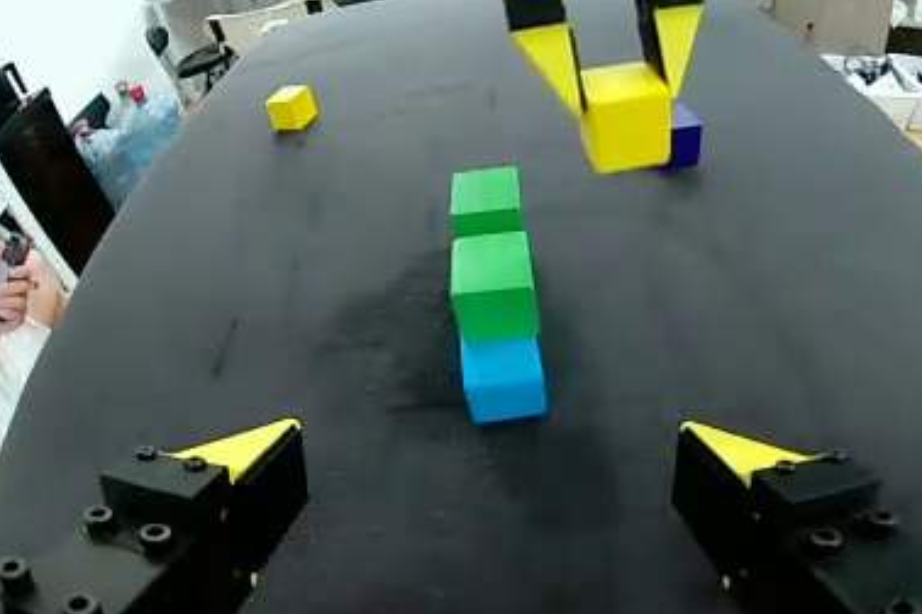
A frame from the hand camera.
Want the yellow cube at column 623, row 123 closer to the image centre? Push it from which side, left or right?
right
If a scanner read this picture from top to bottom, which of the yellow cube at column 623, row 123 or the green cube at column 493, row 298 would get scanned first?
the yellow cube
